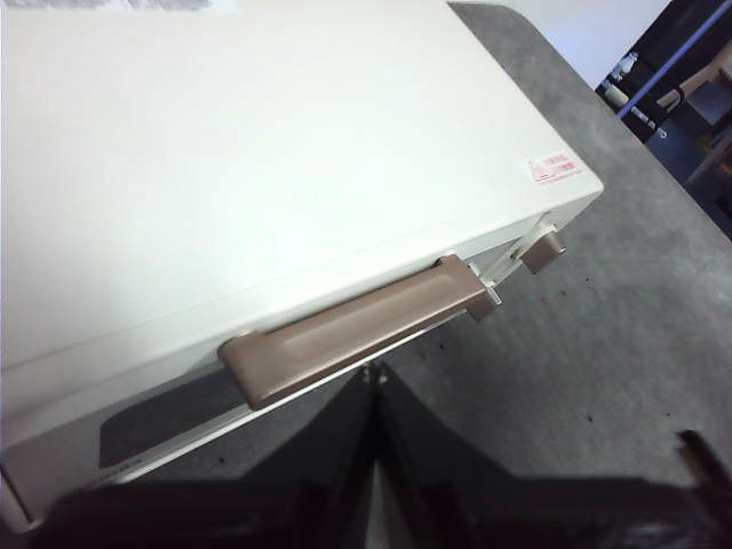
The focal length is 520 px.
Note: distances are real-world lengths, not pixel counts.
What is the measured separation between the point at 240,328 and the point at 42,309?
0.207 ft

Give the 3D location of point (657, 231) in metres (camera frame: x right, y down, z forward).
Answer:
(0.406, -0.063, 0.751)

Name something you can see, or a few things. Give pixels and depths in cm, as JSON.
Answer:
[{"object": "bar handle", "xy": [356, 332], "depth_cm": 22.1}]

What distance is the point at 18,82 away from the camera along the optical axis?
0.689 feet

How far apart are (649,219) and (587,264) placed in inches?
7.70

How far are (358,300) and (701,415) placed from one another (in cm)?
51.5

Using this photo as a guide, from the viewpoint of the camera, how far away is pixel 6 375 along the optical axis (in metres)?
0.153

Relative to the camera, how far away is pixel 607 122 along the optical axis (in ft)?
2.921

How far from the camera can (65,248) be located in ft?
0.590

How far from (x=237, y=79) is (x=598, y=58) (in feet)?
4.766

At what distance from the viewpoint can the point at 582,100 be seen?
901mm

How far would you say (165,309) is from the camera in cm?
18.2

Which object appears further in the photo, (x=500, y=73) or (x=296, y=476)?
(x=500, y=73)

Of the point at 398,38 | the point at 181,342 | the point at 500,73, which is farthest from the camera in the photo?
the point at 500,73

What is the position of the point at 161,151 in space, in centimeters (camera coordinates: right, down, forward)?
(-8.9, -5.2, 21.9)

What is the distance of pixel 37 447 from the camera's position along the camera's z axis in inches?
7.32

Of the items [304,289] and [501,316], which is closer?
[304,289]

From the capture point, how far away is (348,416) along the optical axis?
0.099 metres
